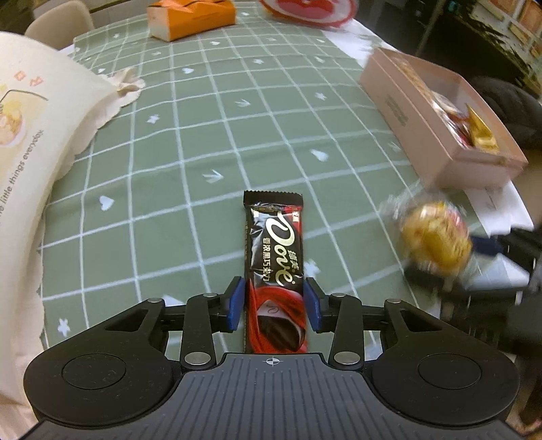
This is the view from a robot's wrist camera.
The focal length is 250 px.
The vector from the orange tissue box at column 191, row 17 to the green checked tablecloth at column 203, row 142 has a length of 0.305 m.
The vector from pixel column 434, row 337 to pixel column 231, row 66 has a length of 0.361 m.
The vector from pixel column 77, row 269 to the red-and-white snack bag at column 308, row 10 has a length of 0.582 m.
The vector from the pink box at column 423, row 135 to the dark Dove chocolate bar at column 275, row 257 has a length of 0.200 m.
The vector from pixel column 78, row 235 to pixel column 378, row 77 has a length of 0.377 m.
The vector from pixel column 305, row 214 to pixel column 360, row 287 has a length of 0.072 m.
